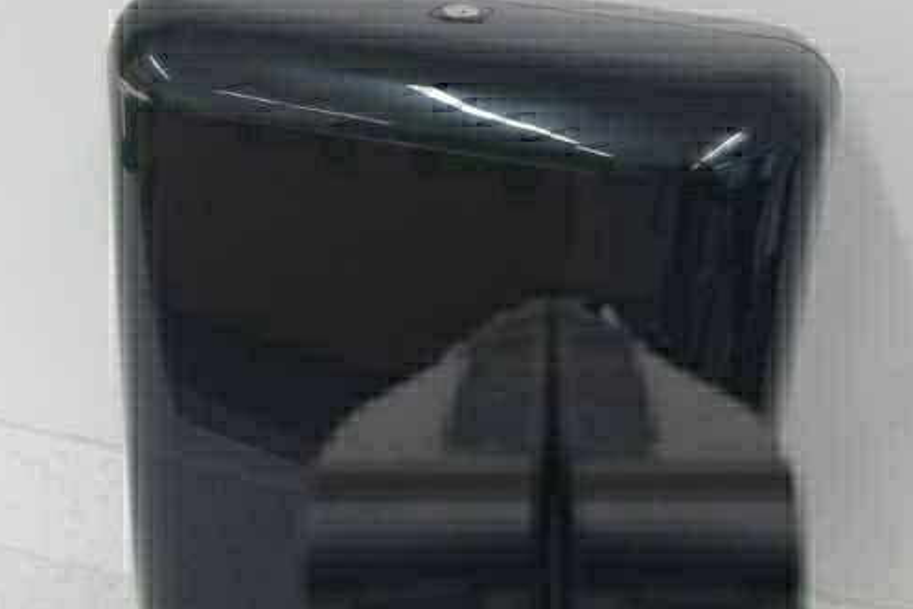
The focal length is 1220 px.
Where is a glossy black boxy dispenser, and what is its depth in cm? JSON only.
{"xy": [461, 245], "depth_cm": 47.1}
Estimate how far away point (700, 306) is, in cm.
47.0
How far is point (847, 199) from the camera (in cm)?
60.1
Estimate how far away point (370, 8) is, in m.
0.508
